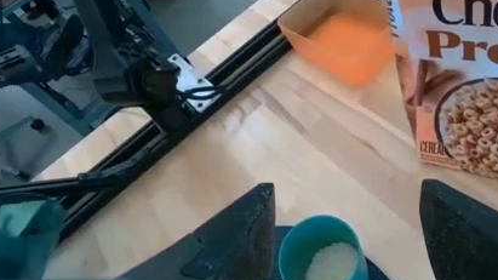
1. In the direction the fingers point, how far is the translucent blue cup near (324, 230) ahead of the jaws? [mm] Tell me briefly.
It's 247 mm.
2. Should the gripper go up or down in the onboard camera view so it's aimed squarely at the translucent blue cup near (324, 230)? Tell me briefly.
Down, in its own frame.
